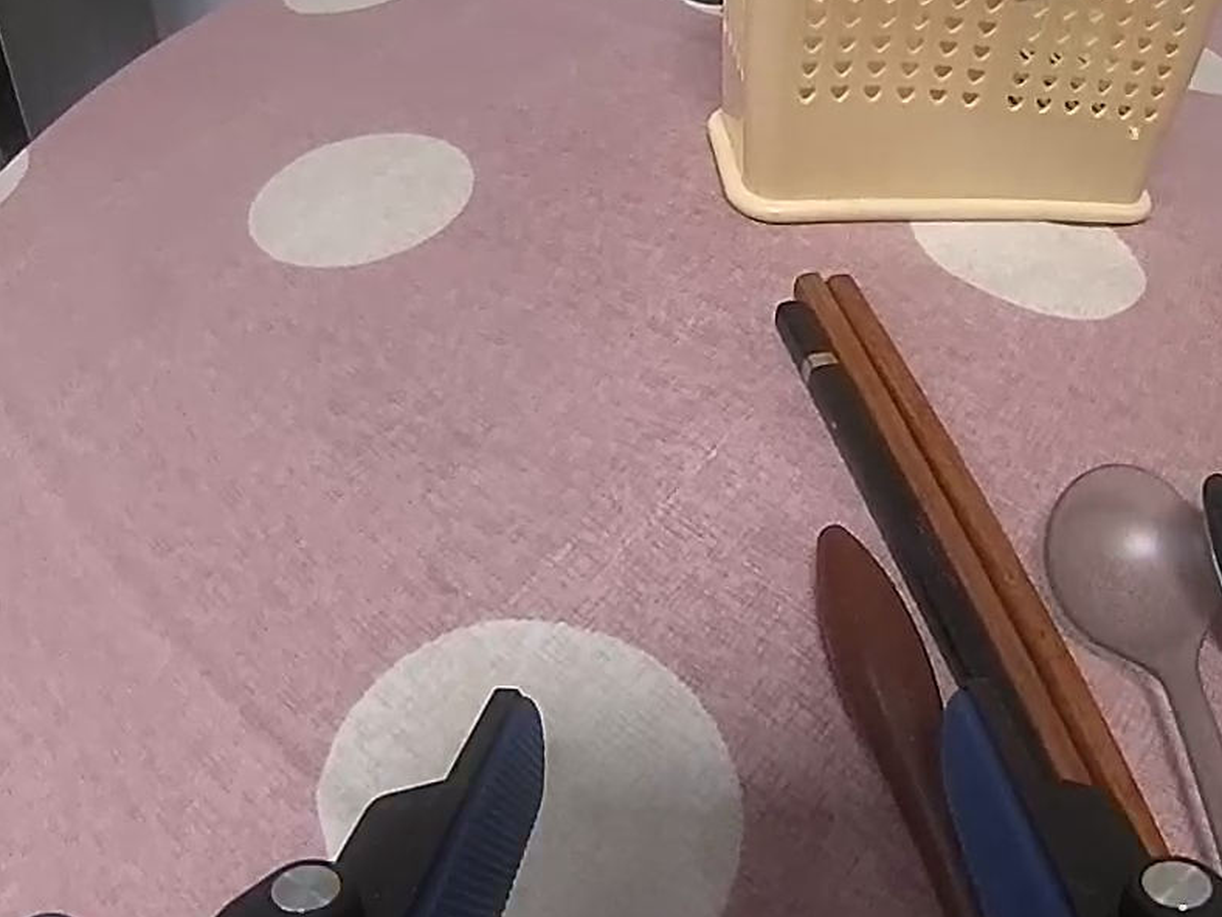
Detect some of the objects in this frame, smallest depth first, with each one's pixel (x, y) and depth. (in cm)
1. wooden chopstick: [1016, 671]; 15.8 cm
2. wooden chopstick: [1019, 598]; 16.9 cm

